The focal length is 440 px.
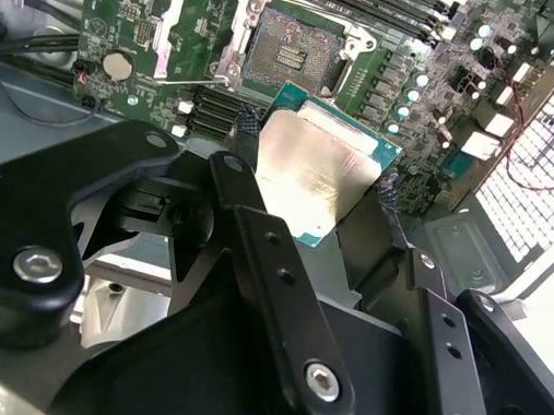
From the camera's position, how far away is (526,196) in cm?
27.6

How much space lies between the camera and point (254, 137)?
135 mm

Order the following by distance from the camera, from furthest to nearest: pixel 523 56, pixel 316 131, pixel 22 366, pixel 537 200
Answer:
pixel 523 56 → pixel 537 200 → pixel 316 131 → pixel 22 366

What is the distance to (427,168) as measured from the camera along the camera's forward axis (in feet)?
1.165

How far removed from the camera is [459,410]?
71 mm

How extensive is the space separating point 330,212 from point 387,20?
0.191m

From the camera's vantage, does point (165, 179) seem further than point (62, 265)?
Yes

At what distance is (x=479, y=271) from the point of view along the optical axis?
27.4 centimetres

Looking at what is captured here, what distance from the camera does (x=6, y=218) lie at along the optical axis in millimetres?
67

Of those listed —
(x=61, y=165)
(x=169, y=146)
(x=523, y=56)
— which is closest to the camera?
(x=61, y=165)

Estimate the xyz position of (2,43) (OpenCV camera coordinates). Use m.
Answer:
(-0.197, -0.118, 0.305)

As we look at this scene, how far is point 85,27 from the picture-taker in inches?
11.58

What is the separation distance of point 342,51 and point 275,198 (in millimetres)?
186

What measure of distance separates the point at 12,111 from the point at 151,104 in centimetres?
9.3

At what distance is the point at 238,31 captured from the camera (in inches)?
11.25

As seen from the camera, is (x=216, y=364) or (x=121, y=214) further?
(x=121, y=214)

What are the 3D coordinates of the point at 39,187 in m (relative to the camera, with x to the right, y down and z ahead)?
(-0.042, -0.004, 0.076)

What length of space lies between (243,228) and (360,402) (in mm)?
38

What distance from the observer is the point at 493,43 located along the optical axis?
0.293 meters

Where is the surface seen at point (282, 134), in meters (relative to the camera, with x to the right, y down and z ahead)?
(0.002, -0.024, 0.141)

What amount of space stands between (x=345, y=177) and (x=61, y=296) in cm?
10.4

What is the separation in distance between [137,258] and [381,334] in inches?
6.32

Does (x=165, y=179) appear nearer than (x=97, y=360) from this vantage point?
No
